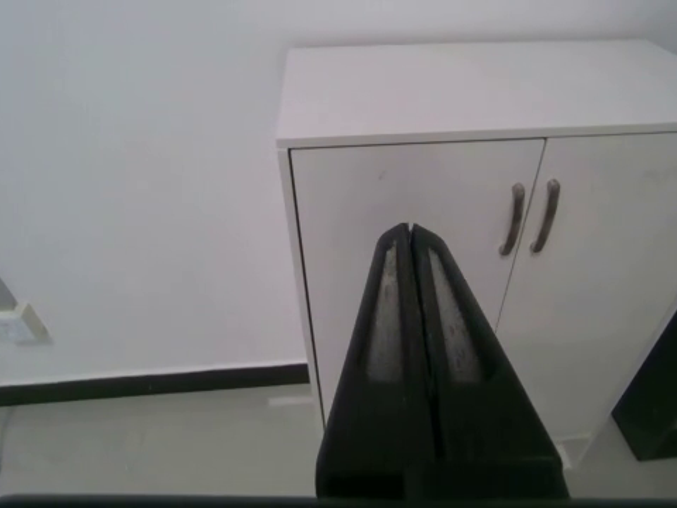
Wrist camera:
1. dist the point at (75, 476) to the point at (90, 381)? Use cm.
Around 19.5 cm.
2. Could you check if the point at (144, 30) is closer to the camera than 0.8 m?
Yep.
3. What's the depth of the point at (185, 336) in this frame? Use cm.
Around 101.8 cm.
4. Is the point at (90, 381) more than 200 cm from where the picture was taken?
Nope.
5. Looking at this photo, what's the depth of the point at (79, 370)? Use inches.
Around 42.2 in.
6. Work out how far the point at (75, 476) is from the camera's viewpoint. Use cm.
Around 100.5 cm.
